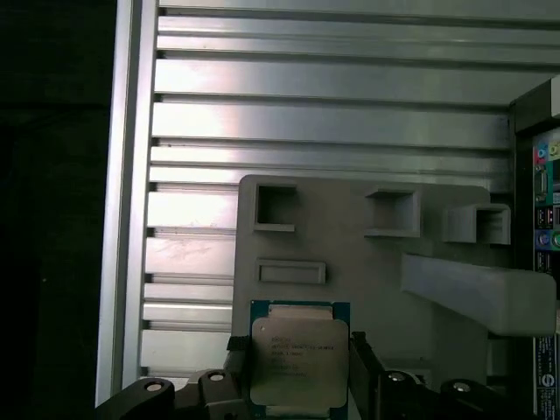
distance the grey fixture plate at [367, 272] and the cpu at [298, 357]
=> roughly 6.3 inches
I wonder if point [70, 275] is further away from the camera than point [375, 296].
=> Yes.
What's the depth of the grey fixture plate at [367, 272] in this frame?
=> Its depth is about 11.6 inches.
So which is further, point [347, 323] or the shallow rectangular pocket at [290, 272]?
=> The shallow rectangular pocket at [290, 272], it's more distant.
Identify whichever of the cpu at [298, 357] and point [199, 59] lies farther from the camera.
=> Point [199, 59].
